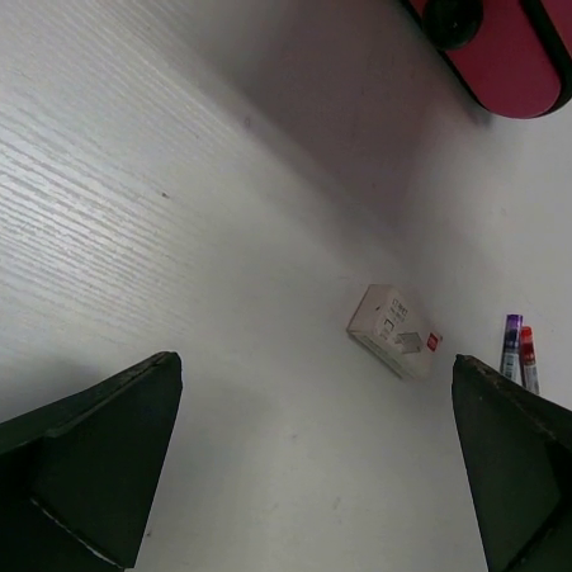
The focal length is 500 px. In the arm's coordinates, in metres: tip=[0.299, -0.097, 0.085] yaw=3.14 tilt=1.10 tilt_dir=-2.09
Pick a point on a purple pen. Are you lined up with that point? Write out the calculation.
Purple pen: pixel (514, 320)
Where the gripper would land, going straight down: (194, 350)
Gap right in the picture ≈ 0.246 m
Gap up in the picture ≈ 0.008 m
Picture right, in the arm's axes = (cos(yaw), sin(yaw)) = (cos(3.14), sin(3.14)) = (-1.000, 0.002)
Picture up, in the arm's axes = (-sin(yaw), cos(yaw)) = (-0.002, -1.000)
Move = gap right * picture right + gap up * picture up = 0.246 * (-1.000, 0.002) + 0.008 * (-0.002, -1.000) = (-0.246, -0.008) m
New position = tip + move = (0.299, -0.097) + (-0.246, -0.008) = (0.053, -0.105) m
Distance to move = sqrt((-0.246)^2 + (-0.008)^2) = 0.246 m
Lined up (within 0.02 m)? 0.246 >= 0.02, so no
